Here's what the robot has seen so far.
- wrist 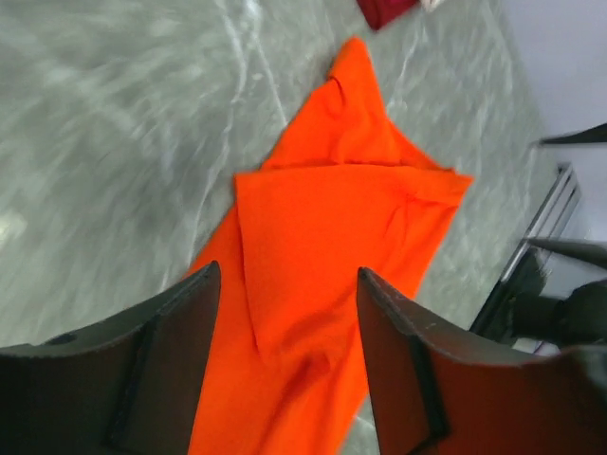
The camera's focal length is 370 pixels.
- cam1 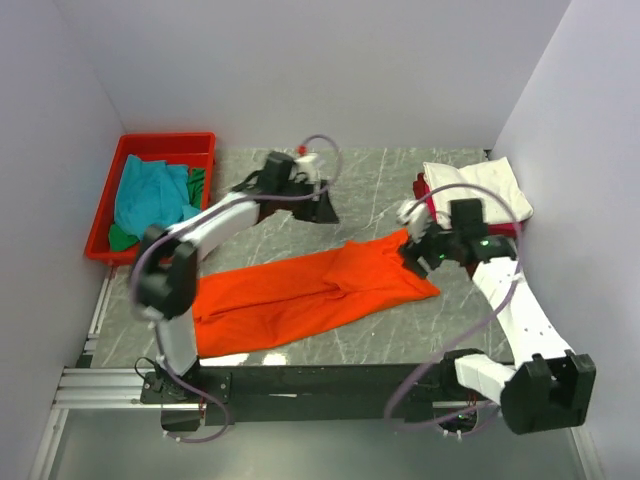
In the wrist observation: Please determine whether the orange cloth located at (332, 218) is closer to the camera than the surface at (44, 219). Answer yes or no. No.
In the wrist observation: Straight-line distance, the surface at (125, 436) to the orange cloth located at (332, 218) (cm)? Around 25.9 cm.
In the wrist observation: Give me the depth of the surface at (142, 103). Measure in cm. Around 24.9 cm.
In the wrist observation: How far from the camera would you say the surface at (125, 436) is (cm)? Around 7.3 cm.
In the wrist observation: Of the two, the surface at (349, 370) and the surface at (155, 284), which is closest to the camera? The surface at (155, 284).
